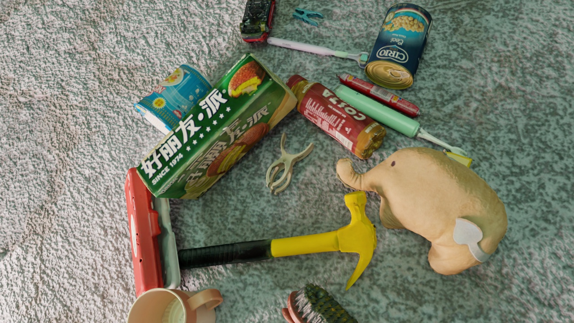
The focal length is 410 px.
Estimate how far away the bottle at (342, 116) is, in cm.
63.9
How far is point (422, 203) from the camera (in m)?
0.51
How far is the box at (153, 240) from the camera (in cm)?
64.6
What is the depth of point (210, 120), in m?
0.58
